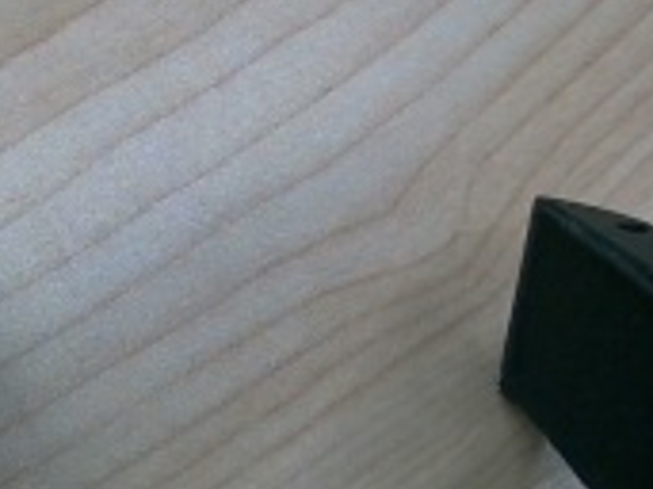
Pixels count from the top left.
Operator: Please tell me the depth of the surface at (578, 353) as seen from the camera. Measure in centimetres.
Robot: approximately 9.2 centimetres
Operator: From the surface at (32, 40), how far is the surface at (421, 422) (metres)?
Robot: approximately 0.079 metres
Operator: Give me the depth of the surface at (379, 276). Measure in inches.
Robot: approximately 4.6 inches
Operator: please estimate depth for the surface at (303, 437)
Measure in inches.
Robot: approximately 4.1 inches
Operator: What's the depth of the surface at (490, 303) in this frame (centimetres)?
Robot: approximately 11.8 centimetres
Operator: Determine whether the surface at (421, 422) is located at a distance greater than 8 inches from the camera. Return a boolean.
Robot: false
